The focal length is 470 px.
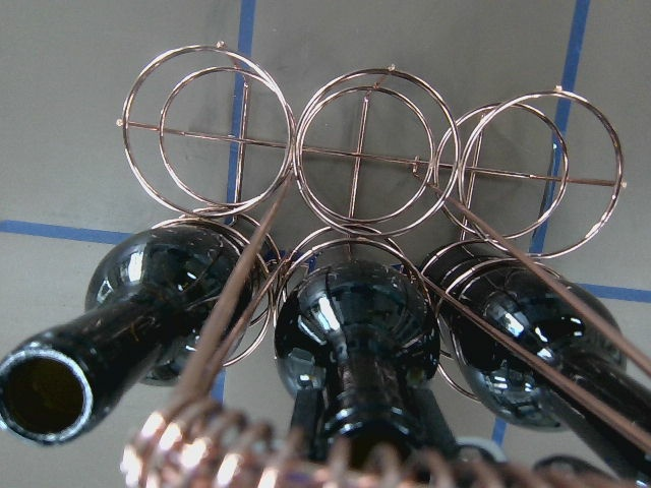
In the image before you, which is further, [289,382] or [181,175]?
[181,175]

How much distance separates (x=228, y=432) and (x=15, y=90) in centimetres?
34.6

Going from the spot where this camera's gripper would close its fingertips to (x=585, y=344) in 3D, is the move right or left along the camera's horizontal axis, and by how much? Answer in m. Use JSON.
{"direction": "right", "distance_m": 0.091}

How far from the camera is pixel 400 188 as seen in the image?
357mm

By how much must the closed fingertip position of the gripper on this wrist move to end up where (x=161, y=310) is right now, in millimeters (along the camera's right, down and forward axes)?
(-71, -35, 8)

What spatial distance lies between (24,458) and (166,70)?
34.8 centimetres

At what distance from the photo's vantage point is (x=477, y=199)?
35.9 centimetres

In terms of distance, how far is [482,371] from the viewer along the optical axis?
0.724 feet

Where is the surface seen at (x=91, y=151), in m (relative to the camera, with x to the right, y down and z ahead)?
(-0.181, -0.067, 0.352)

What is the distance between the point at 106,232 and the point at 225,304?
21.7 cm

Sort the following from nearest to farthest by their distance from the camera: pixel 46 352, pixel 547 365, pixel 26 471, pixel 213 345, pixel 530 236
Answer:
pixel 46 352 → pixel 213 345 → pixel 547 365 → pixel 530 236 → pixel 26 471

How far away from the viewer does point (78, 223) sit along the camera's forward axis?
362 millimetres

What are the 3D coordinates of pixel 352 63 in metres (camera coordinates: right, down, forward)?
(0.015, -0.129, 0.341)

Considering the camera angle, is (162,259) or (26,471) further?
(26,471)

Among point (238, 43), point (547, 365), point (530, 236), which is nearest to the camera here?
point (547, 365)

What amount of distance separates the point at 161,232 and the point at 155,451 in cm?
12.2

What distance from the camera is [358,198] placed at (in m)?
0.36

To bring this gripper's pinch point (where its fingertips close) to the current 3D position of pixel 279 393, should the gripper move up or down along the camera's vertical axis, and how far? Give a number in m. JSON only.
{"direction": "down", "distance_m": 0.067}

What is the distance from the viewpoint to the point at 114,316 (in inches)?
5.55

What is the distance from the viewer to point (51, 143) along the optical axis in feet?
1.15

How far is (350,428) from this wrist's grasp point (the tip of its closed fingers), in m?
0.04

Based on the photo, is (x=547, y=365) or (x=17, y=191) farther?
(x=17, y=191)

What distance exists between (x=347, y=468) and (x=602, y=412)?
0.302 feet

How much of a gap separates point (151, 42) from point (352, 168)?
0.562ft

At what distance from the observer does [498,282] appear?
23.3 cm

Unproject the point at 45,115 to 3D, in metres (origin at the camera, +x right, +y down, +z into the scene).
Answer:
(-0.212, -0.093, 0.347)

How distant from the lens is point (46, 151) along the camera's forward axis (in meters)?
0.35
